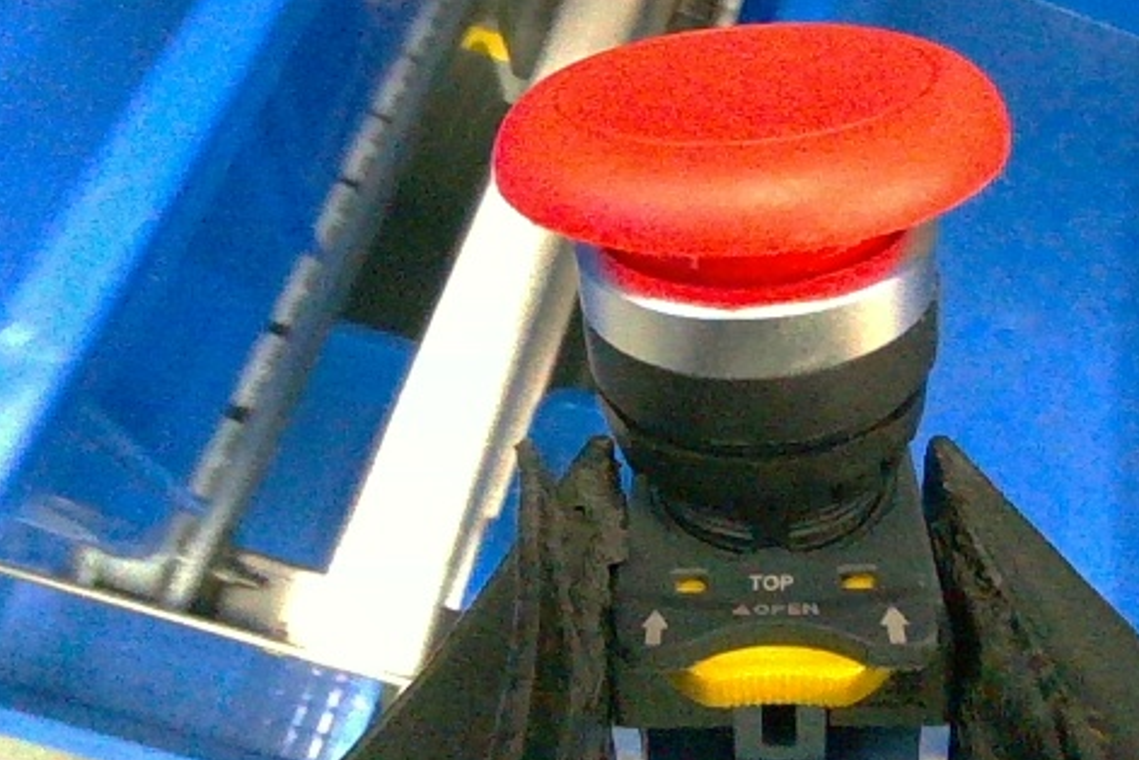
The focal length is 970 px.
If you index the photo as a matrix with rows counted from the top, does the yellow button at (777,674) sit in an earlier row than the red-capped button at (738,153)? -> no
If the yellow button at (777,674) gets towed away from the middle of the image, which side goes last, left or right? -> left
